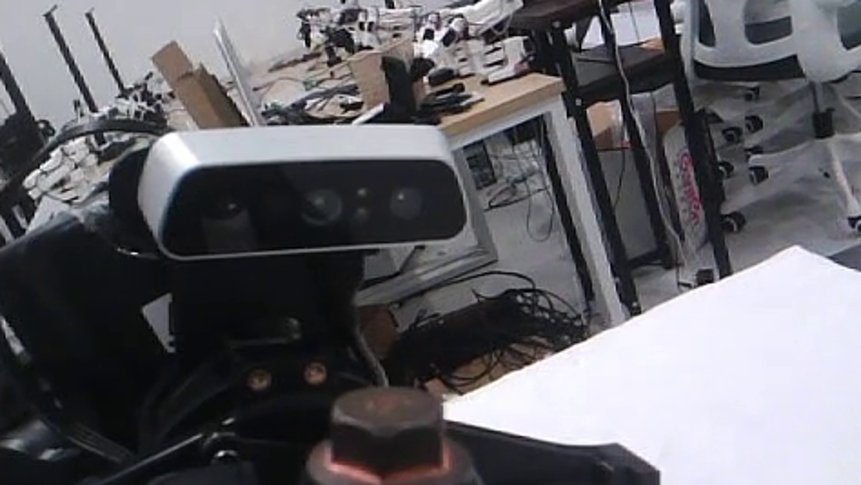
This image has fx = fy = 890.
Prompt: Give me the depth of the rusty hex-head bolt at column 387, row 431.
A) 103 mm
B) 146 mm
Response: A

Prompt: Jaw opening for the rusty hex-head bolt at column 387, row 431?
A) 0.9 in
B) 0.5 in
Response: B

